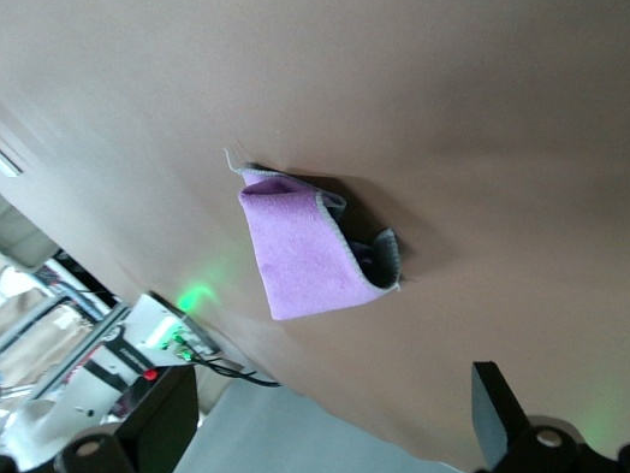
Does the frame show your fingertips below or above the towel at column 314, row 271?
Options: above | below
below
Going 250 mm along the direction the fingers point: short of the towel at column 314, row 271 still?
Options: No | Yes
No
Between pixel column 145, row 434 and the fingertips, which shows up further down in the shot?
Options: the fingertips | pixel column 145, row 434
pixel column 145, row 434
